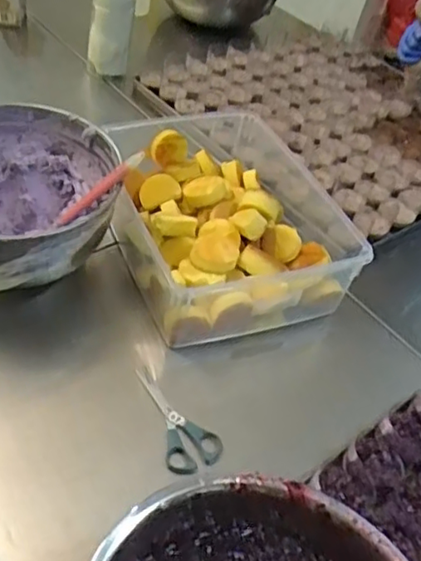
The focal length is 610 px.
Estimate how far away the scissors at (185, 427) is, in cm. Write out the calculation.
Edge pixels: (145, 367), (180, 474)
Actual size across the view ≈ 13.5 cm
Apparent size = √((180 − 145)² + (474 − 367)²) = 113 px
Depth = focal length × actual size ÷ apparent size = 610 × 13.5 ÷ 113 = 72.9 cm
